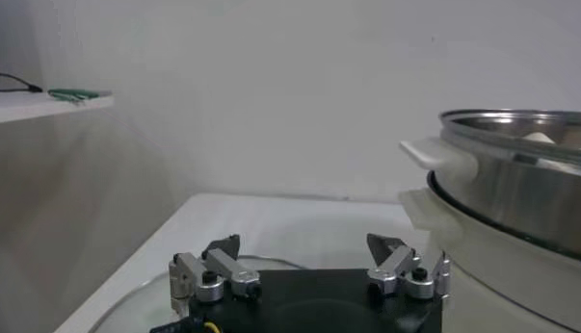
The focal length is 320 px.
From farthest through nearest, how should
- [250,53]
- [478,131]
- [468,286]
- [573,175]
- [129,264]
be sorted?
[250,53] → [129,264] → [468,286] → [478,131] → [573,175]

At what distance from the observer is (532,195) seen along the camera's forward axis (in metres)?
0.219

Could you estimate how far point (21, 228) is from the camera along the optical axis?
0.775 m

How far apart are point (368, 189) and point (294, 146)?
17.9 cm

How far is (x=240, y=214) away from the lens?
1.955ft

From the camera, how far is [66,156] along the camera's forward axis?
0.705m

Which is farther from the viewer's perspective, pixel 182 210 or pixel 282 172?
pixel 282 172

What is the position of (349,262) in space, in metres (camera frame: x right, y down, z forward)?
(0.085, 0.138, 0.458)

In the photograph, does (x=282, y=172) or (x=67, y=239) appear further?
(x=67, y=239)

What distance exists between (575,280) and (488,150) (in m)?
0.101

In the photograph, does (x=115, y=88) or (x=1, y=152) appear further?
(x=1, y=152)

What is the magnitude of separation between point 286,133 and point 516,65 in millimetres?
436

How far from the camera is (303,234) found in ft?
1.741

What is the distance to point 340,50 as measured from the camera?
1.919 ft

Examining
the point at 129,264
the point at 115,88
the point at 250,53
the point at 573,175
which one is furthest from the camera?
the point at 115,88

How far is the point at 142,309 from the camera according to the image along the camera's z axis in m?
0.358

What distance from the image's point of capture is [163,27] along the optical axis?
602mm

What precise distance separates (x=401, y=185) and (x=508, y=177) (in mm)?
430

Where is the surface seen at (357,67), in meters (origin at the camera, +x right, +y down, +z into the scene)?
(0.126, -0.184, 0.591)

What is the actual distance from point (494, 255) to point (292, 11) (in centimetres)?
50.3

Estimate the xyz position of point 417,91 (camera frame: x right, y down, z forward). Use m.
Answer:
(0.239, -0.140, 0.594)

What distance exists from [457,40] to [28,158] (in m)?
0.934

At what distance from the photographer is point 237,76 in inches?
24.33
